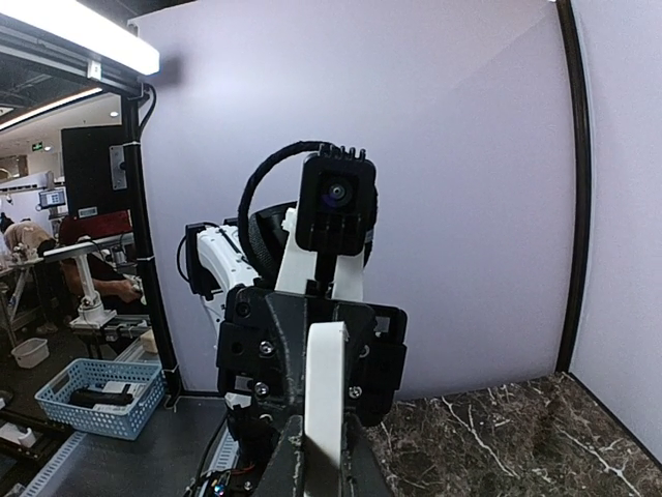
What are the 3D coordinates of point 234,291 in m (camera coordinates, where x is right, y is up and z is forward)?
(-0.047, -0.023, 0.186)

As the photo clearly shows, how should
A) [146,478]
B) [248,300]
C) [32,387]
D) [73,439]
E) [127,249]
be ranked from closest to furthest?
[248,300]
[146,478]
[73,439]
[127,249]
[32,387]

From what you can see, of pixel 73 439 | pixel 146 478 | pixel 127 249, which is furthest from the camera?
pixel 127 249

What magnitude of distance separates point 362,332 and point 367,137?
593 millimetres

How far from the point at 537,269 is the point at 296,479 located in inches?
33.68

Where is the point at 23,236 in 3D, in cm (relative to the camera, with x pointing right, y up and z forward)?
(-273.0, 11.7, 245.0)

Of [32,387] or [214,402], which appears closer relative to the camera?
[214,402]

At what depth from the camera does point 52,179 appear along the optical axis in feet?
11.733

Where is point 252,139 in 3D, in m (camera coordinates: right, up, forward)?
(-0.138, 0.221, 0.682)

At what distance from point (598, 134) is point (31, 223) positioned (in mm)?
3828

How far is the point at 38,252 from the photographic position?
2.502 metres

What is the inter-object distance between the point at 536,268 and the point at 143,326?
1.254 meters

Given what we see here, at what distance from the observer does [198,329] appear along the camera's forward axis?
2.555 ft

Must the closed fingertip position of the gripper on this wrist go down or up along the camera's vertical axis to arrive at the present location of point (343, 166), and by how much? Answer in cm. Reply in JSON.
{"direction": "up", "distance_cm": 9.2}

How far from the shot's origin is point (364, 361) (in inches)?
7.15

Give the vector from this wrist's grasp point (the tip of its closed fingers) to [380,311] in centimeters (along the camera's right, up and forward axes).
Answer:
(3.3, 1.7, 10.4)

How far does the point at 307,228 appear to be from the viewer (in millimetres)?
179

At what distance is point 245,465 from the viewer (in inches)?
22.14

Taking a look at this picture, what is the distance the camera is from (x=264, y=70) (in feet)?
2.134

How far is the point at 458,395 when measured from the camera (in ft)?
2.398

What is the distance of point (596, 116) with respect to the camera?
605 millimetres

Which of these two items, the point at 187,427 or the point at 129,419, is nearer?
the point at 129,419

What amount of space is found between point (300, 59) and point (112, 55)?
36.3 cm

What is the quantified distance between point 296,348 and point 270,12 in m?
0.726

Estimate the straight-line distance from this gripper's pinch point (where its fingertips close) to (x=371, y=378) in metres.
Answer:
0.103

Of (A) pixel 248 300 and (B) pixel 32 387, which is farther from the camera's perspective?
(B) pixel 32 387

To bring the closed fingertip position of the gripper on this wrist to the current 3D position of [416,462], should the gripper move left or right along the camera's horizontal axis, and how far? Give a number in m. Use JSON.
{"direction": "right", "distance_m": 0.173}
